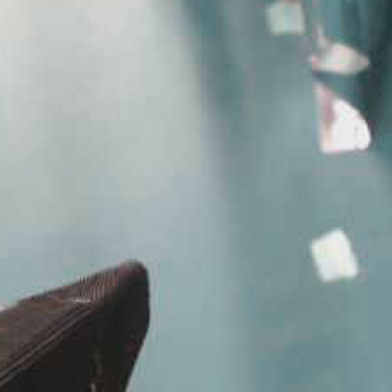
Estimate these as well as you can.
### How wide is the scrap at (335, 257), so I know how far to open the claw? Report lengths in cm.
About 1.4 cm.

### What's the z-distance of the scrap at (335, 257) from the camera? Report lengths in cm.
About 37.0 cm.

